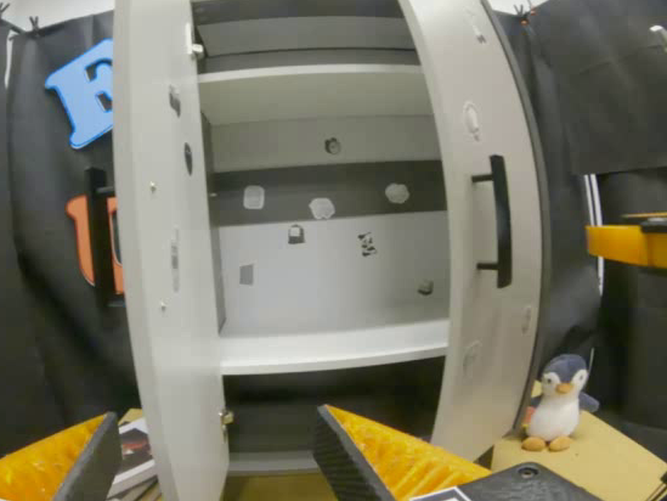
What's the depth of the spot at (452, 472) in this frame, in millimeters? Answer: 97 millimeters
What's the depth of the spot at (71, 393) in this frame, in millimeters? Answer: 905 millimeters
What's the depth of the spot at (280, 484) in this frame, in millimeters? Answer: 604 millimeters
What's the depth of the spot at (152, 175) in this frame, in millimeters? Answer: 250 millimeters
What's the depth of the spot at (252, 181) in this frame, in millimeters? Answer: 721 millimeters
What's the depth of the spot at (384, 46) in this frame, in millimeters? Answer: 715 millimeters
